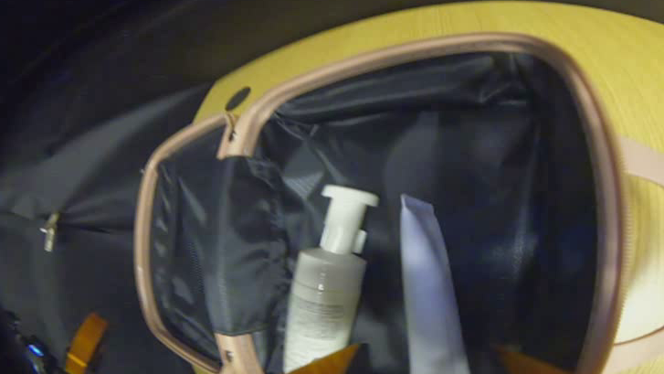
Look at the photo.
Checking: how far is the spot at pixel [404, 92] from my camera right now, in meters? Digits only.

0.176

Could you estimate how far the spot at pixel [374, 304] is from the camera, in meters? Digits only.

0.175

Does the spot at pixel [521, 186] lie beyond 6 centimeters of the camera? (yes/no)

Yes

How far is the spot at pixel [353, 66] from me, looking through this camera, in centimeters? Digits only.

17.1

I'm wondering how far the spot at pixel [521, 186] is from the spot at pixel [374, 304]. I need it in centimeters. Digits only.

13.6

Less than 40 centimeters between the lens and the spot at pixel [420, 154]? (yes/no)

Yes

